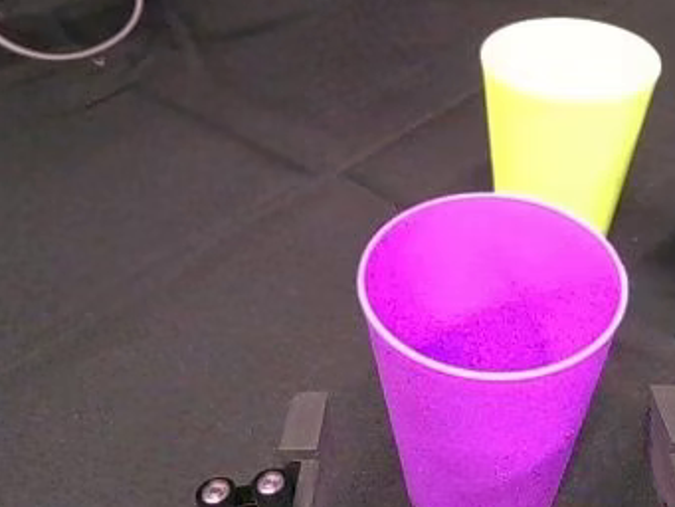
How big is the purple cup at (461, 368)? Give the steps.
True size ≈ 9.0 cm
Edge pixels: (411, 503), (525, 199)
Size in pixels = √((525 - 411)² + (503 - 199)²) = 325 px
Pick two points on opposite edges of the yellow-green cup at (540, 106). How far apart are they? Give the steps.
True size ≈ 5.6 cm
Edge pixels: (486, 88), (638, 139)
Size in pixels = √((638 - 486)² + (139 - 88)²) = 160 px
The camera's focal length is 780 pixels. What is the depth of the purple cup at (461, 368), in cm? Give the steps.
Depth = focal length · true size / size in pixels = 780 · 9.0 / 325 = 21.6 cm
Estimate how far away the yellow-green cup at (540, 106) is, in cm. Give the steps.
Depth = focal length · true size / size in pixels = 780 · 5.6 / 160 = 27.3 cm
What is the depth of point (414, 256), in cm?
20.9
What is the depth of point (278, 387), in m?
0.258
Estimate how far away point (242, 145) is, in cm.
37.8
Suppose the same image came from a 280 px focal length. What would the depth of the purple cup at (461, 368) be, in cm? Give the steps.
Depth = focal length · true size / size in pixels = 280 · 9.0 / 325 = 7.8 cm
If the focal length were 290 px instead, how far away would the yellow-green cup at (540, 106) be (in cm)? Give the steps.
Depth = focal length · true size / size in pixels = 290 · 5.6 / 160 = 10.2 cm
